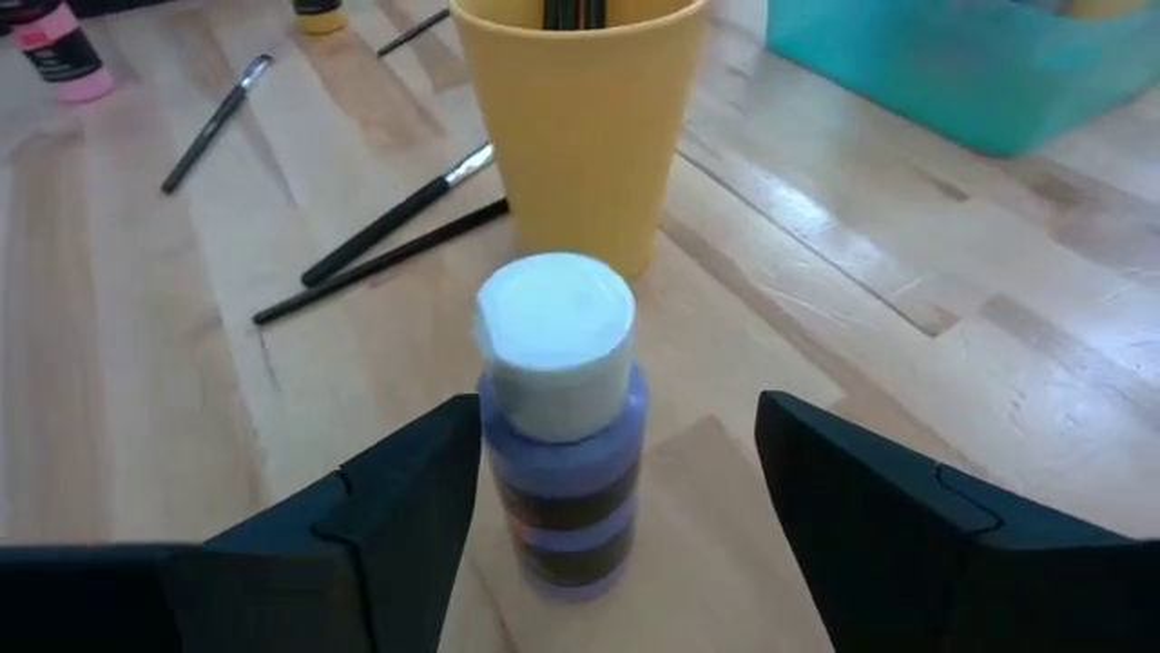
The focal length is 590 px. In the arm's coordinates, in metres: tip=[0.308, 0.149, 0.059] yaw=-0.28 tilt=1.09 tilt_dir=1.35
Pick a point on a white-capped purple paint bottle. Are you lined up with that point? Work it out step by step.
White-capped purple paint bottle: at (562, 381)
Where the gripper would land if lowered straight down: (633, 420)
Offset right in the image ≈ -0.010 m
Offset up in the image ≈ -0.006 m (measured in the arm's xy plane; from this camera angle, the point appears above the landing spot)
Image right, in the arm's axes = (cos(yaw), sin(yaw)) = (cos(-0.28), sin(-0.28)) = (0.961, -0.276)
Image up, in the arm's axes = (-sin(yaw), cos(yaw)) = (0.276, 0.961)
Move = offset right · image right + offset up · image up = -0.010 · (0.961, -0.276) + (-0.006) · (0.276, 0.961) = (-0.011, -0.003) m
New position = tip + move = (0.308, 0.149) + (-0.011, -0.003) = (0.297, 0.146) m
Distance to move = √((-0.011)² + (-0.003)²) = 0.011 m
Lined up (within 0.02 m)? 0.011 < 0.02, so yes
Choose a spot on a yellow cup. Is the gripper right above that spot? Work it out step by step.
Yellow cup: at (582, 91)
Where the gripper would land if lowered straight down: (633, 420)
Offset right in the image ≈ -0.008 m
Offset up in the image ≈ 0.104 m
Image right, in the arm's axes = (cos(yaw), sin(yaw)) = (cos(-0.28), sin(-0.28)) = (0.961, -0.276)
Image up, in the arm's axes = (-sin(yaw), cos(yaw)) = (0.276, 0.961)
Move = offset right · image right + offset up · image up = -0.008 · (0.961, -0.276) + 0.104 · (0.276, 0.961) = (0.021, 0.102) m
New position = tip + move = (0.308, 0.149) + (0.021, 0.102) = (0.329, 0.251) m
Distance to move = √(0.021² + 0.102²) = 0.104 m
Lined up (within 0.02 m)? 0.104 ≥ 0.02, so no
